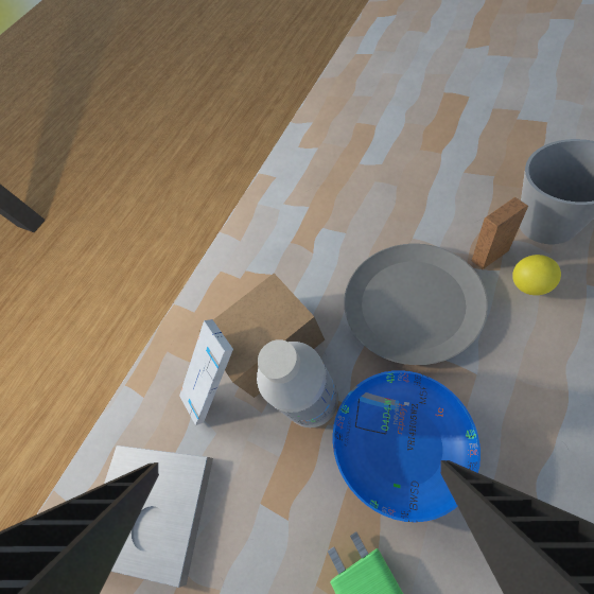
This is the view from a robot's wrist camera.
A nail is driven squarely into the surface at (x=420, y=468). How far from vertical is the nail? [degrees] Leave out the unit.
0
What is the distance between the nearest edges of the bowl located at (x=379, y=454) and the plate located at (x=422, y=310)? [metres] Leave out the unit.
0.016
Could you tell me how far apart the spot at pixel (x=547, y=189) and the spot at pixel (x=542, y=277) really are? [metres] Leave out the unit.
0.125
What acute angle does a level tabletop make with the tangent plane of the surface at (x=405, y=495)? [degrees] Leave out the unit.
28
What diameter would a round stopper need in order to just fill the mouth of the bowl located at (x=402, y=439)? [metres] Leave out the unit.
0.116
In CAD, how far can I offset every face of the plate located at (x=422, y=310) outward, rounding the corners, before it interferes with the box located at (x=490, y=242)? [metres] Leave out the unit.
0.011
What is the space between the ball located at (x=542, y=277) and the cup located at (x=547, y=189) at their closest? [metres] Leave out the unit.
0.032
